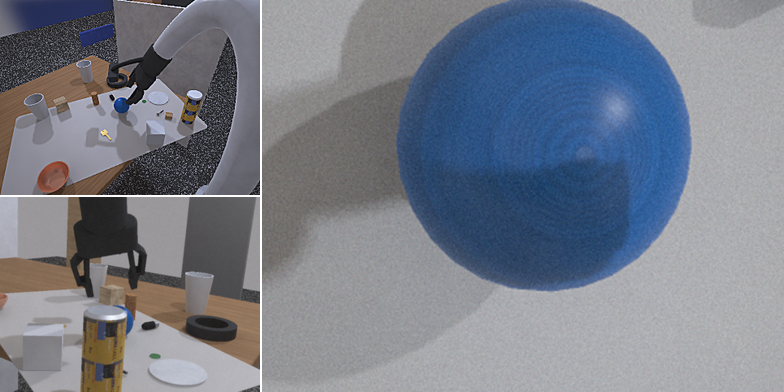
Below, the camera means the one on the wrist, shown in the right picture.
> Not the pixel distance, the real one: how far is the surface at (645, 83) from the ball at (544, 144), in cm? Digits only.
2.5
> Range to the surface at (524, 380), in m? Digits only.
0.218
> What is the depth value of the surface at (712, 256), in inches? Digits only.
8.9
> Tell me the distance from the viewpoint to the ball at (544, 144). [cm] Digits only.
14.3
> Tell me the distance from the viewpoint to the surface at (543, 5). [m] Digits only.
0.159
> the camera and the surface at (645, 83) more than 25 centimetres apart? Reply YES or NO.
NO
